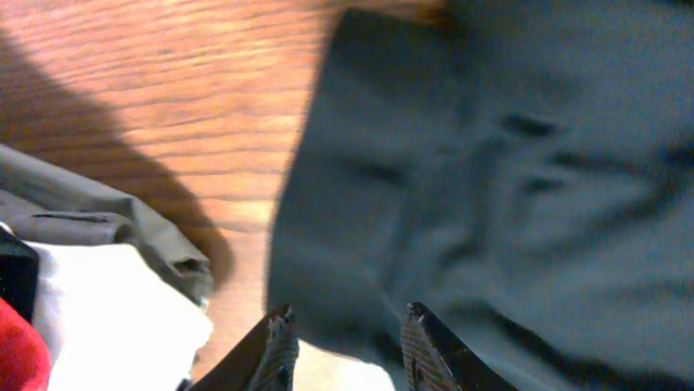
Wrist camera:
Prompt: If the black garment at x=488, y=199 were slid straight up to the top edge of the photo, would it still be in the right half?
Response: Yes

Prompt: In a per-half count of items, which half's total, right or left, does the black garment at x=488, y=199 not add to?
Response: Left

